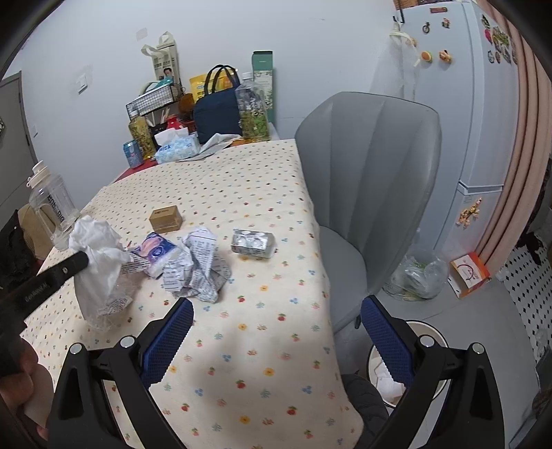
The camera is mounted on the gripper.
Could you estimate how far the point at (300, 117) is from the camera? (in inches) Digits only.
36.7
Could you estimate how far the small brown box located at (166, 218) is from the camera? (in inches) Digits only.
11.6
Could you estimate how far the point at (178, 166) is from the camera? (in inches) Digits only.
21.4
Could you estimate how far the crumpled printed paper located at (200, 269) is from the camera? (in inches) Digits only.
7.6
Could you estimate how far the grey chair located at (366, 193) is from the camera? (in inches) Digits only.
21.6
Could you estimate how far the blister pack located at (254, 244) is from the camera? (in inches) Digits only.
8.8
